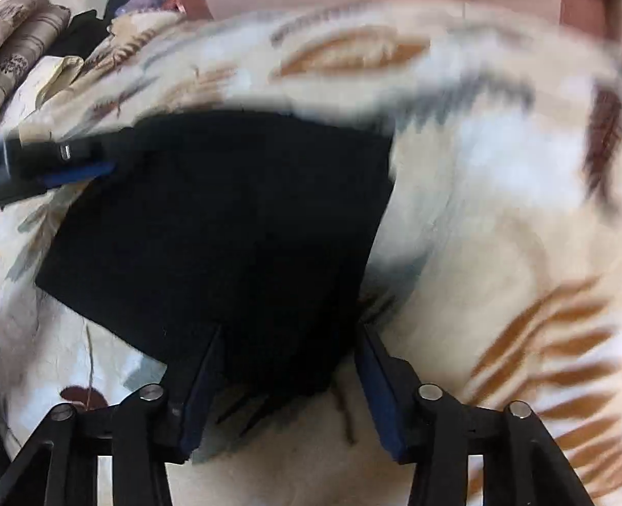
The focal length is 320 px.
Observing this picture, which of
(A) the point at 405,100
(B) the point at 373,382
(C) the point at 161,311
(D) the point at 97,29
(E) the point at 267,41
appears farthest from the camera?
(D) the point at 97,29

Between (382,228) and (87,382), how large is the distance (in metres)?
0.200

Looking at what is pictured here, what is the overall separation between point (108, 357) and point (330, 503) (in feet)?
0.490

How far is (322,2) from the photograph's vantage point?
0.397 metres

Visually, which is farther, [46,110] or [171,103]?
[46,110]

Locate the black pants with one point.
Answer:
(221,226)

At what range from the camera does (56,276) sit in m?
0.155

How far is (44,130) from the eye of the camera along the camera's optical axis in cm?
33.4

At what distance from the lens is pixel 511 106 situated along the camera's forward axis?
0.182 m

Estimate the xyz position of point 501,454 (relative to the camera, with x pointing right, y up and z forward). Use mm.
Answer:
(48, -49, 55)

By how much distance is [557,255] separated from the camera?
12.1cm

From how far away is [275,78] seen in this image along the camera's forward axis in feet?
0.866

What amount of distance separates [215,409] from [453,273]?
0.125m

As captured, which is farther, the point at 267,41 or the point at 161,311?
the point at 267,41

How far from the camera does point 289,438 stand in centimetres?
12.2

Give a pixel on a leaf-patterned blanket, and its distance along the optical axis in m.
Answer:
(513, 206), 0.123 m

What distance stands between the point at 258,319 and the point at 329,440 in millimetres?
60

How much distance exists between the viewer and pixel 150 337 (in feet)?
0.428

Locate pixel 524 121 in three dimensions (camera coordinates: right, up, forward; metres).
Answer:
(0.157, 0.093, 0.176)
